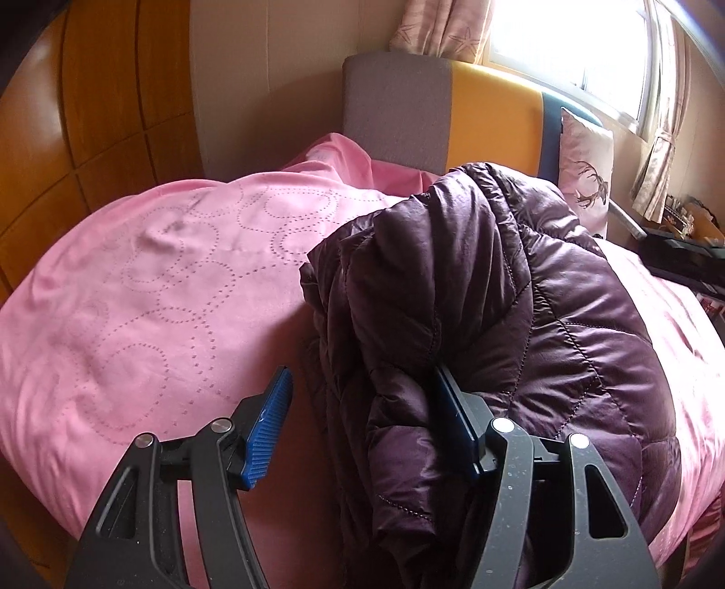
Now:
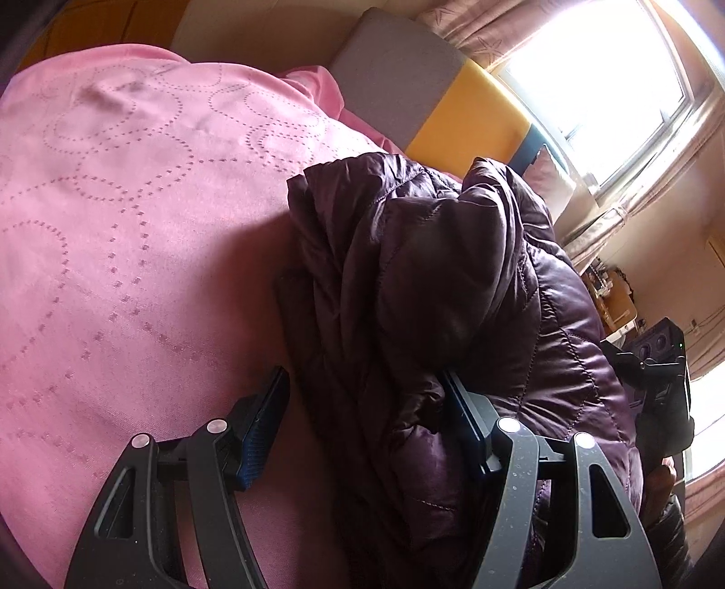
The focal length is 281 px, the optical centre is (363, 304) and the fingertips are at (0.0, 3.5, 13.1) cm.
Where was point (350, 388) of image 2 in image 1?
[339, 400]
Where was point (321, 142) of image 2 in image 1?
[332, 221]
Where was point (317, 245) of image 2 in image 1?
[318, 310]
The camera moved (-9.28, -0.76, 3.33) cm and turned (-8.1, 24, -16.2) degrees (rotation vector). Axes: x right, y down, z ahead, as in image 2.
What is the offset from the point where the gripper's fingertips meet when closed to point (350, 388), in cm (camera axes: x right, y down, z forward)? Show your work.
Match in image 1: (339, 400)
Lens distortion: small
With the camera's turn undone = (339, 400) rotated by (8.1, -24, 16.2) degrees = (188, 339)
Shift in x = 188 − 350 = -162 px
Pixels from centre = 188 − 363 = -175 px
Depth = (focal length × move right − pixels from centre × move ahead) ÷ shift = (281 × (-9.28) − (-175) × 3.33) ÷ (-162) = (-2607.68 − (-582.75)) ÷ (-162) = -2024.93 ÷ (-162) = 12.5 cm
Right of the camera ≈ -0.6 cm
Down from the camera ≈ 3.9 cm
From the fingertips = (right, down, depth) − fingertips = (-0.6, 3.9, 12.5) − (0.0, 3.5, 13.1) = (-0.6, 0.4, -0.6) cm
Between the fingers? yes
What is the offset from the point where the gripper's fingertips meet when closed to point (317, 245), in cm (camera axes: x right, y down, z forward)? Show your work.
Match in image 1: (318, 310)
Lens distortion: small
With the camera's turn undone = (318, 310) rotated by (8.1, -24, 16.2) degrees = (187, 233)
Shift in x = 187 − 317 = -130 px
Pixels from centre = 187 − 363 = -176 px
Depth = (focal length × move right − pixels from centre × move ahead) ÷ shift = (281 × (-9.28) − (-176) × 3.33) ÷ (-130) = (-2607.68 − (-586.08)) ÷ (-130) = -2021.6 ÷ (-130) = 15.6 cm
Right of the camera = (x − centre x) × depth ÷ focal length = (317 − 363) × 15.6 ÷ 281 = -2.6 cm
Down from the camera = (y − centre y) × depth ÷ focal length = (245 − 304) × 15.6 ÷ 281 = -3.3 cm
From the fingertips = (right, down, depth) − fingertips = (-2.6, -3.3, 15.6) − (0.0, 3.5, 13.1) = (-2.6, -6.8, 2.5) cm
Between the fingers? no
